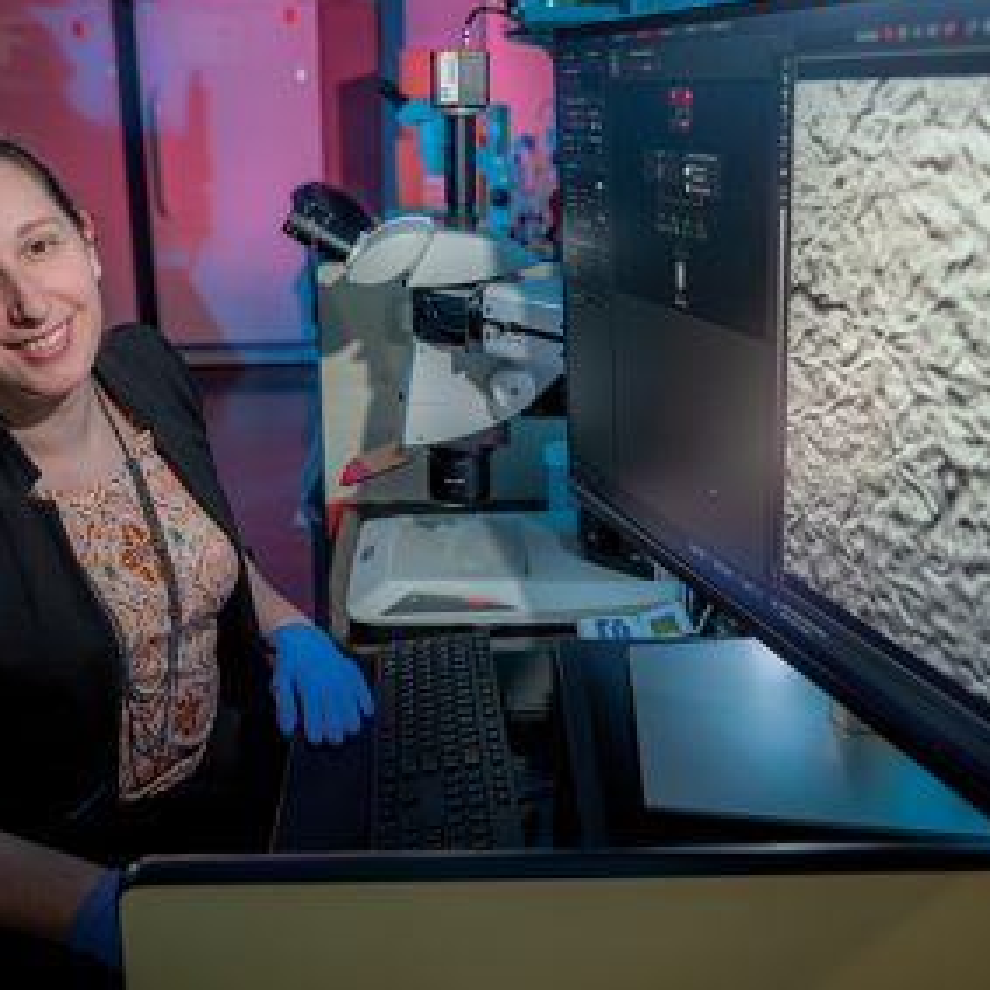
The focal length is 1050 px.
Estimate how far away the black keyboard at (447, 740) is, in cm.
84.0
